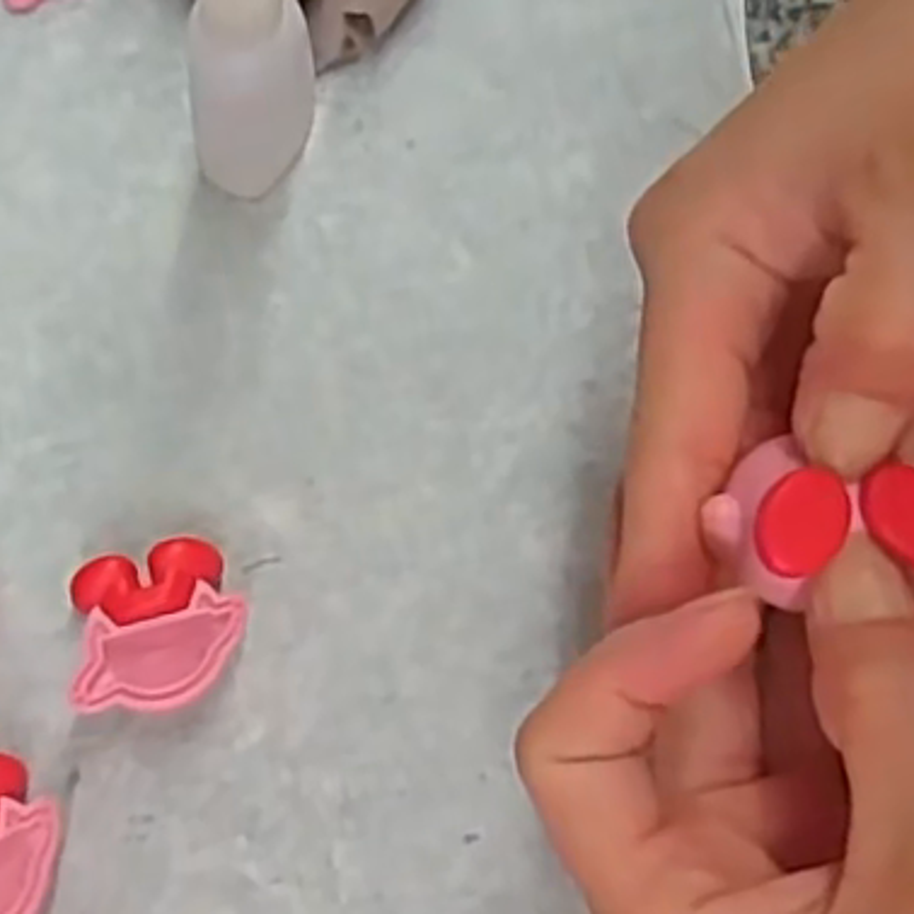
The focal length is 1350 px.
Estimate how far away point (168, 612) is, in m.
0.27
